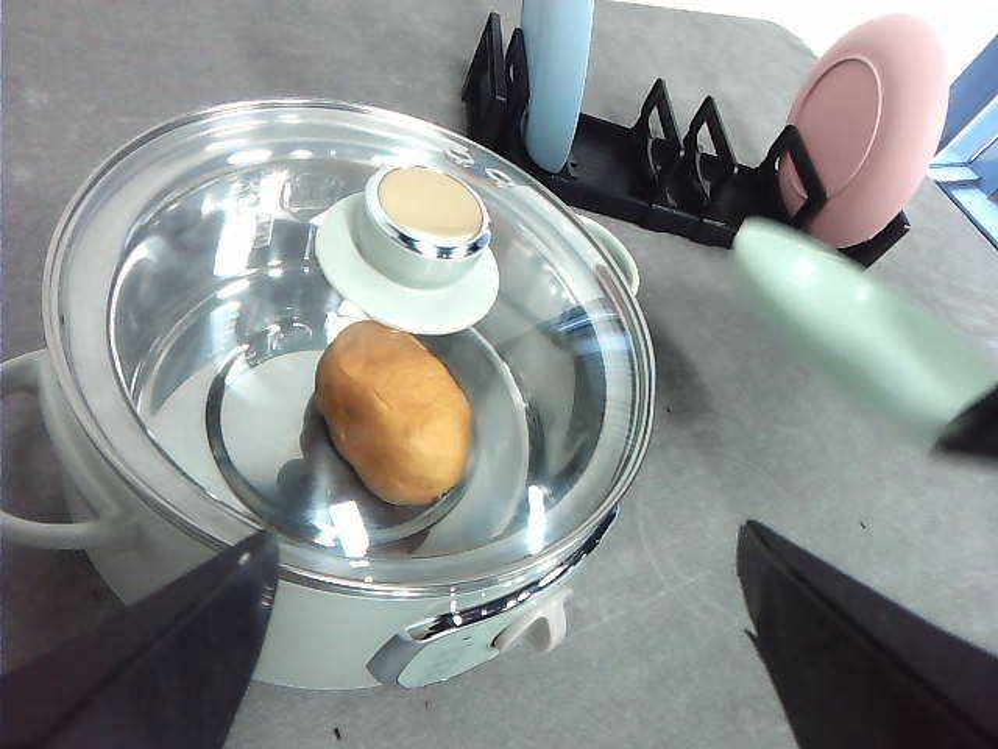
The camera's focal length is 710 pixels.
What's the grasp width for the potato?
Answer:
Best guess: 8.7 cm.
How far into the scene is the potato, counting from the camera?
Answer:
Its depth is about 31.3 cm.
